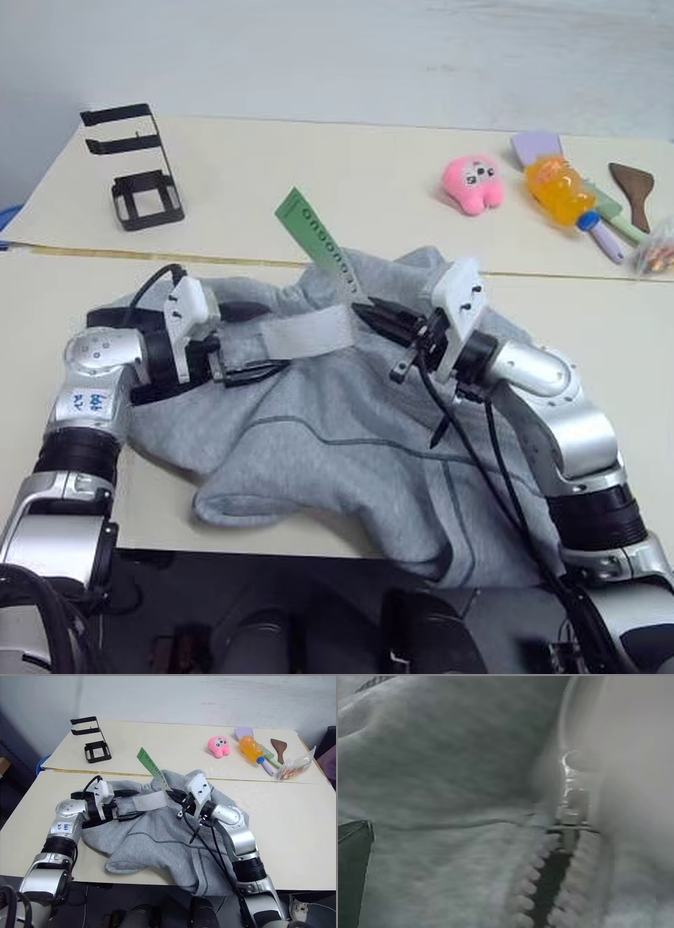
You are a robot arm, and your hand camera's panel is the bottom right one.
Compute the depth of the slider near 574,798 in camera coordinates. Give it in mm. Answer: Approximately 104mm.
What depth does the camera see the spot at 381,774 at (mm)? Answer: Approximately 109mm.
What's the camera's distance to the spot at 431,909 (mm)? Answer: Approximately 98mm.
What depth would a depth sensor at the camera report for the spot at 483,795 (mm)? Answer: Approximately 113mm.
